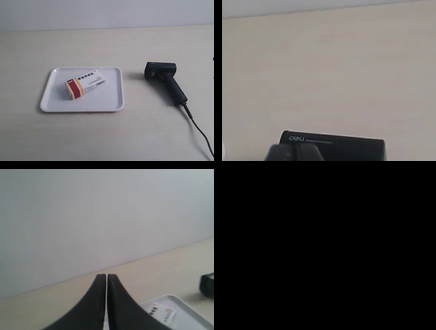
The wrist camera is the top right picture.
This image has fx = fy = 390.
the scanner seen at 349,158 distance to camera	0.340 m
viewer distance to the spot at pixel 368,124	0.449 m
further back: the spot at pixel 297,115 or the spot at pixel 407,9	The spot at pixel 407,9
